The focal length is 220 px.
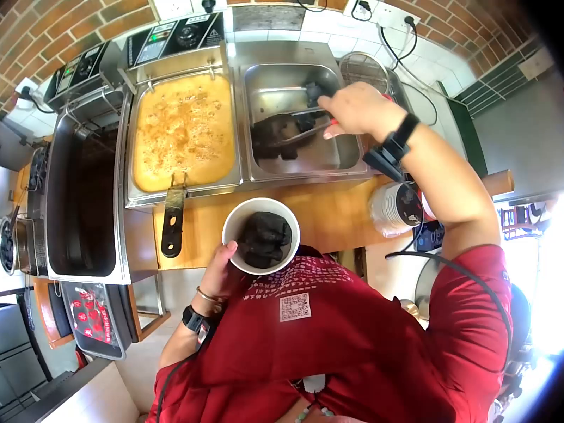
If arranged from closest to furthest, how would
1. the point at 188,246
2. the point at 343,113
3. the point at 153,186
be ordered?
the point at 343,113 < the point at 153,186 < the point at 188,246

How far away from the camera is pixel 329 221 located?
0.60 metres

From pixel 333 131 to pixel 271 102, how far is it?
266 mm

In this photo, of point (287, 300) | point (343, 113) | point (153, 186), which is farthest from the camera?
point (153, 186)

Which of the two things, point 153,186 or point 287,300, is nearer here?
point 287,300

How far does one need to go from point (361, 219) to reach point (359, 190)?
0.09 meters

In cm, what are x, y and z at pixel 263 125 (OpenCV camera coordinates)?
(-4.5, -22.3, 53.0)

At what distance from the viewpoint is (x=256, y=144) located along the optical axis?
527 mm

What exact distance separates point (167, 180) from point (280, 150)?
0.28m

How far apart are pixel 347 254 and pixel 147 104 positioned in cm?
98.4

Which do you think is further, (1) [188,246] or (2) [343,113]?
(1) [188,246]

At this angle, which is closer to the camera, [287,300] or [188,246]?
[287,300]

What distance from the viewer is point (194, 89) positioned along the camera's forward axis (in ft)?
1.44

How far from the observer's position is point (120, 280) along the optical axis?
1.154 ft

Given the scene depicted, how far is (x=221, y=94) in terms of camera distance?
1.459ft

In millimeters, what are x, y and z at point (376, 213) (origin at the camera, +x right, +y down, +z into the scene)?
(281, 6, 604)

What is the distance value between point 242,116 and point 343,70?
0.48 meters

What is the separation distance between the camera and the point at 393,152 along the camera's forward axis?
0.876ft

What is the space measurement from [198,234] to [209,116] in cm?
31.4

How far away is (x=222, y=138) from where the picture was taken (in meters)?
0.44

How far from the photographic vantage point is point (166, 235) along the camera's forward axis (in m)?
0.33

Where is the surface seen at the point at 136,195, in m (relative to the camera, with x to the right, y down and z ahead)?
(-0.310, -0.037, 0.390)

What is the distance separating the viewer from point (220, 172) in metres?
0.43
